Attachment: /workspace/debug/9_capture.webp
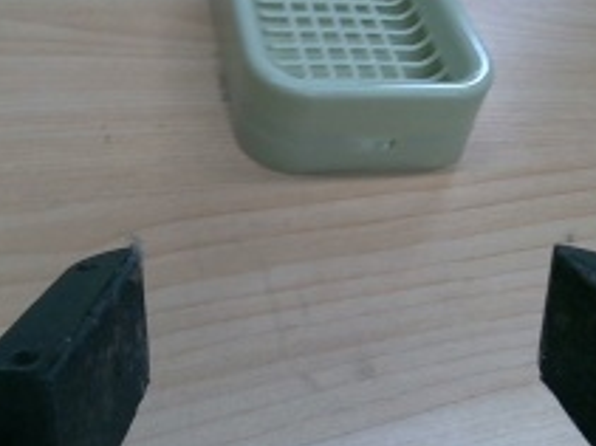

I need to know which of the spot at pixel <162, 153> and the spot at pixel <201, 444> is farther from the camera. spot at pixel <162, 153>
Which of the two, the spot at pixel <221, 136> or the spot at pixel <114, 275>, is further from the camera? spot at pixel <221, 136>
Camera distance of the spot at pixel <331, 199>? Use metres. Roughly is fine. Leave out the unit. 0.20
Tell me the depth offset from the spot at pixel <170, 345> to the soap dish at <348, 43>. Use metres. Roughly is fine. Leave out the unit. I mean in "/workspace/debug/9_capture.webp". 0.07
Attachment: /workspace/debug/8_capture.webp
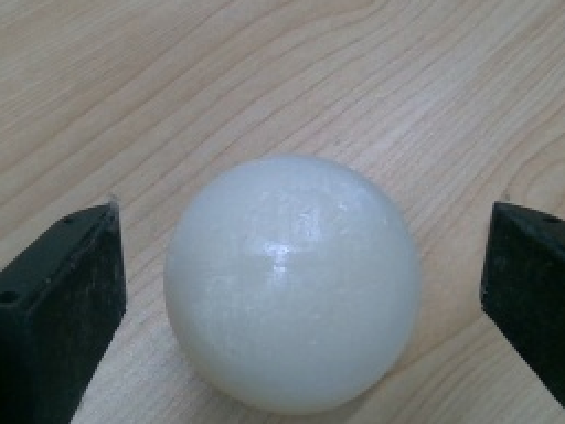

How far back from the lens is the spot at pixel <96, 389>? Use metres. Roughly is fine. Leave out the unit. 0.14
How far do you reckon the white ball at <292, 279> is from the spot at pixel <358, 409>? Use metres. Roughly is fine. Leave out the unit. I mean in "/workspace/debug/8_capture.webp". 0.05
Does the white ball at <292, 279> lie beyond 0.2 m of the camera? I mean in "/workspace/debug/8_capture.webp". no
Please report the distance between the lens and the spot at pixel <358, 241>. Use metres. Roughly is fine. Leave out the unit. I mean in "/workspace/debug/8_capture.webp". 0.12
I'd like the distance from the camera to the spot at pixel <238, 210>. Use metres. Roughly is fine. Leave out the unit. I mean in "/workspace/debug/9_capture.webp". 0.19
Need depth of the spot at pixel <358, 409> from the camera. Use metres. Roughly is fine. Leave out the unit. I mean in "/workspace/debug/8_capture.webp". 0.14
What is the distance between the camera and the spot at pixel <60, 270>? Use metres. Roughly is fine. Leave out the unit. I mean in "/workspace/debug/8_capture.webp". 0.07
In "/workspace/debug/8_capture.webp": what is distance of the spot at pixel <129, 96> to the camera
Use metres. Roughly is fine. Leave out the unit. 0.17
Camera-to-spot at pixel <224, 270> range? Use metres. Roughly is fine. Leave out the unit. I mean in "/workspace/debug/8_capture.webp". 0.11
